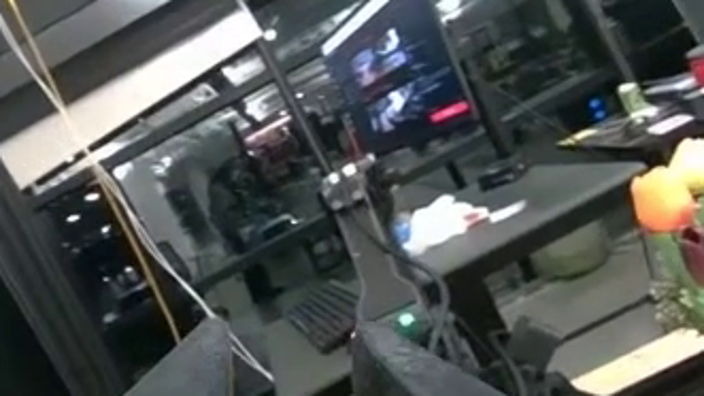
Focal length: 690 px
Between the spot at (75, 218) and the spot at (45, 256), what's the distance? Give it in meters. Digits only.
3.11

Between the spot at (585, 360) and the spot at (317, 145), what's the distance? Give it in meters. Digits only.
1.65

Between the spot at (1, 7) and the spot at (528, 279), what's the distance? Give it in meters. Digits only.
3.14

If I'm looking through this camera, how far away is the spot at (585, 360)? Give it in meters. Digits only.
2.82

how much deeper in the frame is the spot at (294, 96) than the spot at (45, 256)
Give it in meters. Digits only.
2.92

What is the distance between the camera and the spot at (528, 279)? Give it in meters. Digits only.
3.87

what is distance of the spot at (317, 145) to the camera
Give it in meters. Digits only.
3.67

